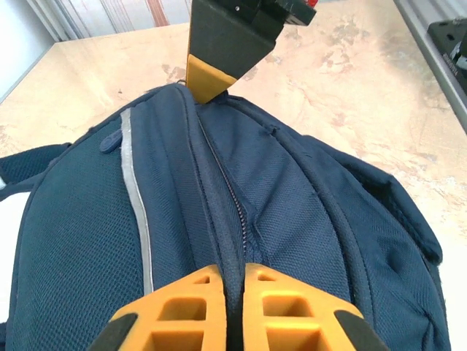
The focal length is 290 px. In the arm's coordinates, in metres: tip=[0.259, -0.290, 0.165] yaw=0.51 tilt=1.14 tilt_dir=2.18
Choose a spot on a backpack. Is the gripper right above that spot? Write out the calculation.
Backpack: at (292, 197)
Where the gripper would land: (236, 281)
Error right in the image ≈ 0.022 m
Error up in the image ≈ 0.043 m
Image right, in the arm's axes = (cos(yaw), sin(yaw)) = (cos(0.51), sin(0.51)) = (0.873, 0.488)
Image up, in the arm's axes = (-sin(yaw), cos(yaw)) = (-0.488, 0.873)
Move = error right × image right + error up × image up = 0.022 × (0.873, 0.488) + 0.043 × (-0.488, 0.873) = (-0.002, 0.048) m
Goal = tip + move = (0.259, -0.290) + (-0.002, 0.048) = (0.257, -0.242) m
Distance to move = √((-0.002)² + 0.048²) = 0.048 m
Lined up (within 0.02 m)? 0.048 ≥ 0.02, so no
